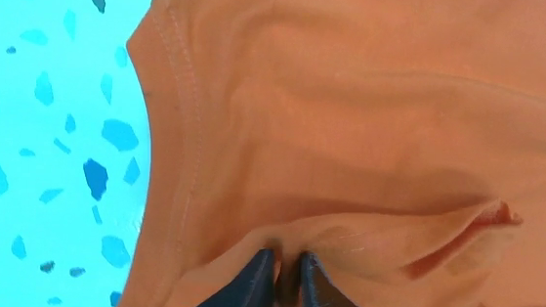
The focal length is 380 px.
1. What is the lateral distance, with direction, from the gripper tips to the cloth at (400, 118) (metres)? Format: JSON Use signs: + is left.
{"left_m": -0.058}
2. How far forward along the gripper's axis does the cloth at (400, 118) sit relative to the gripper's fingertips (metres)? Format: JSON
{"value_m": 0.084}
